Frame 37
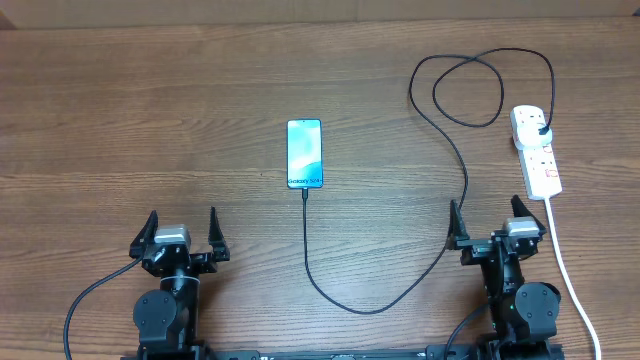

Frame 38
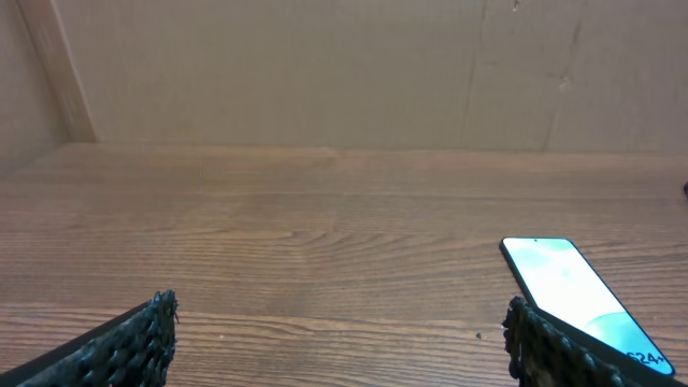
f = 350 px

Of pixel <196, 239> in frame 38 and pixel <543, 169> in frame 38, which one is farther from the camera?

Pixel <543, 169> in frame 38.

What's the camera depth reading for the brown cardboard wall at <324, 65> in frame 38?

Its depth is about 55.6 cm.

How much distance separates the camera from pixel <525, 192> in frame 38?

Depth: 47.7 cm.

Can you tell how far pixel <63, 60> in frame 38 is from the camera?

That's 57.5 cm.

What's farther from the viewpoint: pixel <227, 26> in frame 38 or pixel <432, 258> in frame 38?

Pixel <227, 26> in frame 38 is further away.

